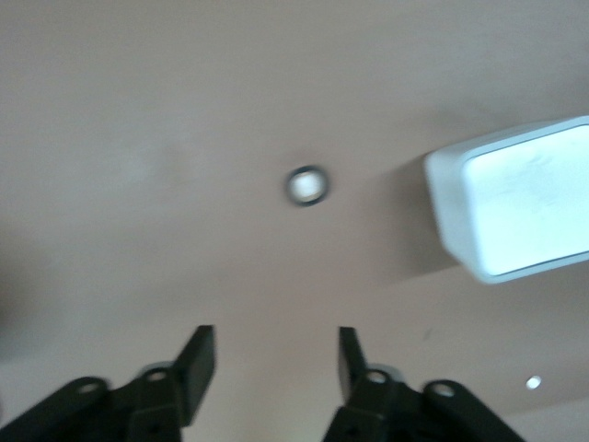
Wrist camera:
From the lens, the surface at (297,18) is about 0.435 meters away.
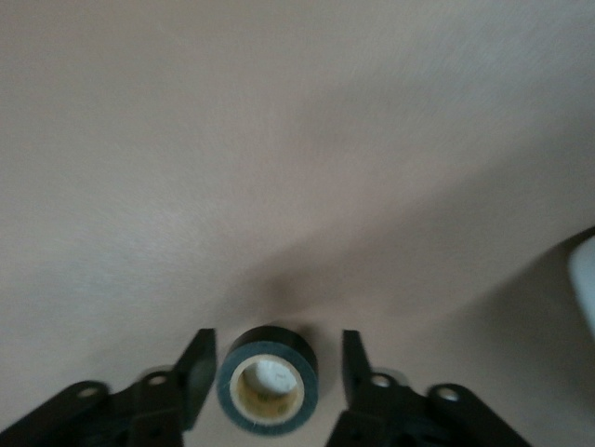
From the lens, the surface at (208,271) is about 0.191 meters away.
